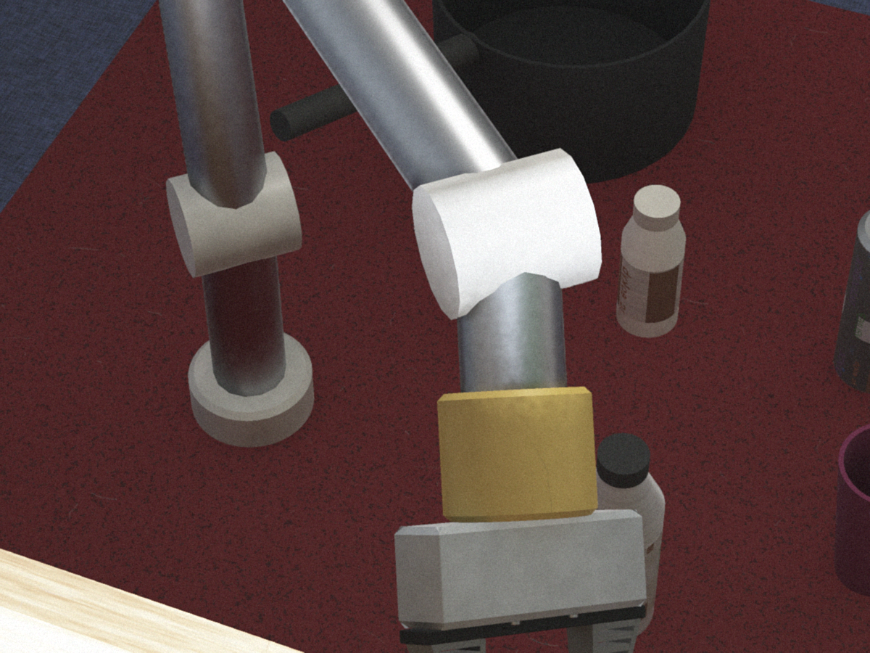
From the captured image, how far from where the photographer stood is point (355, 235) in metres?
1.643

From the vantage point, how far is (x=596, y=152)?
1.651 meters

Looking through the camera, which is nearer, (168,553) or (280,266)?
(168,553)

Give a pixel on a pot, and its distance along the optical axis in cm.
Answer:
(562,100), 161.1 cm

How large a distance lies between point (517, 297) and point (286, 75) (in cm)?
77.4

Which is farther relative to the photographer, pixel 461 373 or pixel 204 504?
pixel 204 504

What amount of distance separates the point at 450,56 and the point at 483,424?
2.075ft

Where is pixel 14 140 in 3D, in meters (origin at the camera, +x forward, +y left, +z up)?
(2.592, 0.469, 0.207)

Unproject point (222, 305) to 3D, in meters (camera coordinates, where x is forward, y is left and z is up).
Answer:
(1.438, 0.131, 0.013)

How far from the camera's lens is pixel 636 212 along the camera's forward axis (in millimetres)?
1508

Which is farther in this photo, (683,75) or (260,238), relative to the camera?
(683,75)

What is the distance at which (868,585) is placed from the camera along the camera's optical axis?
4.678ft

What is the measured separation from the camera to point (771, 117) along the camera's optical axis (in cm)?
172.0

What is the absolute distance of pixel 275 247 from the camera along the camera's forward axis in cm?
139.8

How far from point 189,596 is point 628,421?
31.1cm

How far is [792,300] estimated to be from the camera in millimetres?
1599

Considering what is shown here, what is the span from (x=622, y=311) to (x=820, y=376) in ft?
0.456

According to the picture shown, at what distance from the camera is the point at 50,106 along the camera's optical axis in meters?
2.628
